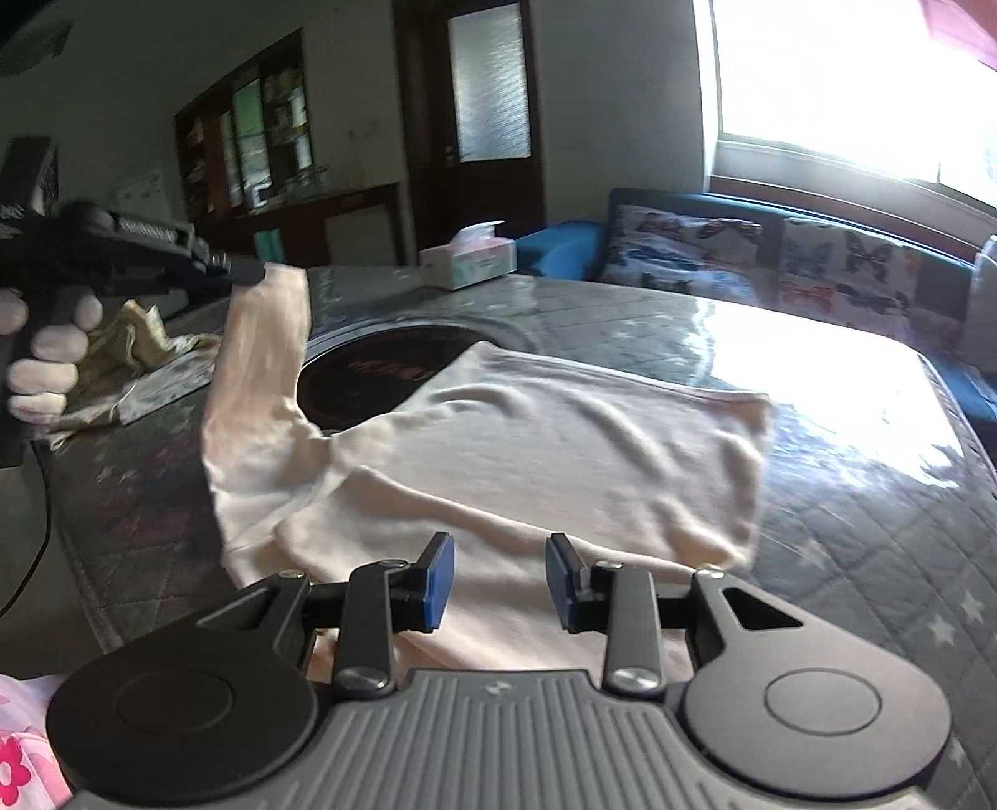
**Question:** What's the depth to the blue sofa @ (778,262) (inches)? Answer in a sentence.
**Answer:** Measured from the camera, the blue sofa @ (778,262) is 58.3 in away.

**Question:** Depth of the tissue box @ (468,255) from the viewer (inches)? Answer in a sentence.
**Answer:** The tissue box @ (468,255) sits 25.3 in from the camera.

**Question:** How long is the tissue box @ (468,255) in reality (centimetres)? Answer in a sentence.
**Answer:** Based on the photo, the length of the tissue box @ (468,255) is estimated at 15.0 cm.

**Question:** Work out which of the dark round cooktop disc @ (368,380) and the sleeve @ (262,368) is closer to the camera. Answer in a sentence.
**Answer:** Of the dark round cooktop disc @ (368,380) and the sleeve @ (262,368), the shallower in depth is the sleeve.

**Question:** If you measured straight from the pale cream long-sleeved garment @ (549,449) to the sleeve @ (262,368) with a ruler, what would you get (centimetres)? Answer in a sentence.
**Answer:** A straight line from the pale cream long-sleeved garment @ (549,449) to the sleeve @ (262,368) would be 20.6 cm long.

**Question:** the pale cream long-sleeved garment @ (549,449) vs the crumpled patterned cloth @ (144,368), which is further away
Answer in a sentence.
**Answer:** Comparing the crumpled patterned cloth @ (144,368) and the pale cream long-sleeved garment @ (549,449), the more distant object is the crumpled patterned cloth.

